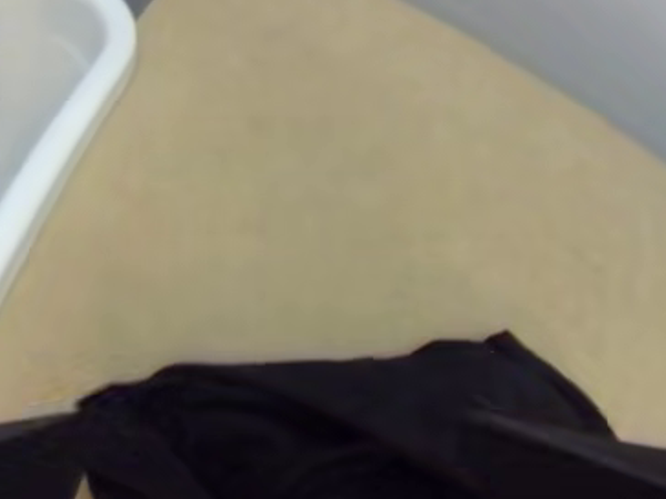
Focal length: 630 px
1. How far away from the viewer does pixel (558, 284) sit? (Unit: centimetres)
Estimated at 37.0 centimetres.
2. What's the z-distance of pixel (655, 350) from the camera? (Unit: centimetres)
Maybe 38.1 centimetres.
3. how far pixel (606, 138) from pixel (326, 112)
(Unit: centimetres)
My estimate is 24.0 centimetres.
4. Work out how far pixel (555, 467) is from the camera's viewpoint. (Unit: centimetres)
7.9 centimetres or so.
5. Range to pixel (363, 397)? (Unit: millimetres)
The camera is 239 millimetres from pixel (363, 397).
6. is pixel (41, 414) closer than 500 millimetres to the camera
Yes.
